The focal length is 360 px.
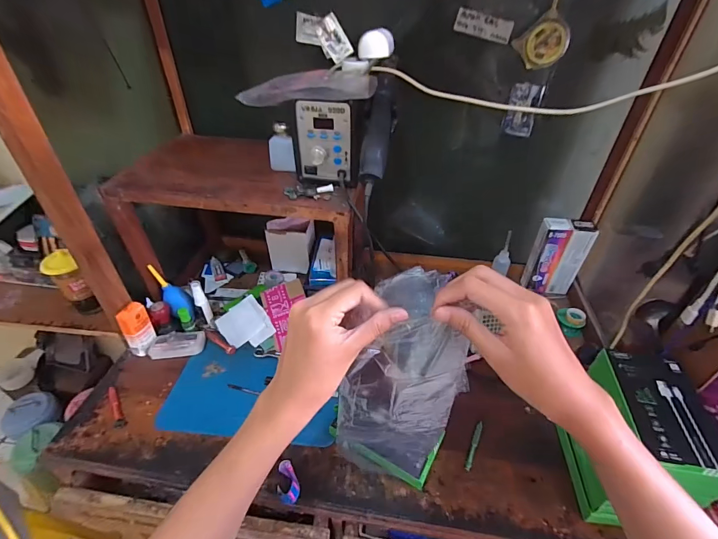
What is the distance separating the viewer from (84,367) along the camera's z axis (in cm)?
127.0

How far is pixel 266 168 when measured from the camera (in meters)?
0.629

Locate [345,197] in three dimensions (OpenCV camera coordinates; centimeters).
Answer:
(-2.1, -11.0, 55.7)

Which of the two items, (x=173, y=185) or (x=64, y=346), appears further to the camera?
(x=64, y=346)

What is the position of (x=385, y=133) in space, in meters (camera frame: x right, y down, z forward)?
(0.038, -0.194, 0.517)

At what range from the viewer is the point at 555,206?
0.811m

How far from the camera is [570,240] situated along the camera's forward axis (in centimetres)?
72.4

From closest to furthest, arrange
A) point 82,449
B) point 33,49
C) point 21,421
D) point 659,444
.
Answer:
point 659,444 → point 82,449 → point 33,49 → point 21,421

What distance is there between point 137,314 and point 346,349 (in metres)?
0.528

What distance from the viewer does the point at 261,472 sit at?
27.3 centimetres

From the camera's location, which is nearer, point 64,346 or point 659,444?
point 659,444

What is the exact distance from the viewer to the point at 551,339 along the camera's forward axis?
0.801 ft

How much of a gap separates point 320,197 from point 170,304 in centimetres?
38.1

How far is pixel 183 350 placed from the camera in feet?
2.218

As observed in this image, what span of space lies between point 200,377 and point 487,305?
0.562 m

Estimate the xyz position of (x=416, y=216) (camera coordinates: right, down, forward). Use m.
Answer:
(0.163, -0.151, 1.029)

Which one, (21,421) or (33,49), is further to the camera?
(21,421)

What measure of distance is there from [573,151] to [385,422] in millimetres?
653

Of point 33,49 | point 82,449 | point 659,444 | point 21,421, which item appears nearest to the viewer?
point 659,444

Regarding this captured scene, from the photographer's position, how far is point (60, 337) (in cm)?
120.7

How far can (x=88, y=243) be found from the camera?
0.571 m

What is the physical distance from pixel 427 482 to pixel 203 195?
54.2cm

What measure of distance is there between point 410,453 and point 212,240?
67.1cm
